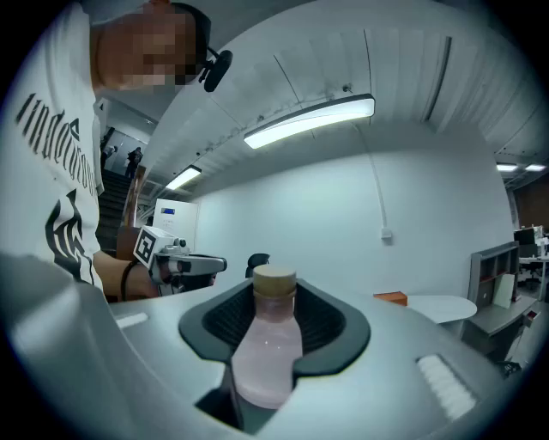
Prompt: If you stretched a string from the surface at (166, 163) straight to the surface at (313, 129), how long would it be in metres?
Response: 2.63

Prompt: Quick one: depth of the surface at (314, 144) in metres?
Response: 1.52

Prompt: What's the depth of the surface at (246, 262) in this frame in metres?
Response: 1.69

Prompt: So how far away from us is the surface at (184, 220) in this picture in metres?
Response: 2.48

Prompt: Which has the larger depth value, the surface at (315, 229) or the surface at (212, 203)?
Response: surface at (212, 203)

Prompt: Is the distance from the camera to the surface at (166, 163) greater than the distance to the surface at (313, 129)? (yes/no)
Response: yes

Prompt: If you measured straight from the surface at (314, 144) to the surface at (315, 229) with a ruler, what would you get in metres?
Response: 1.08

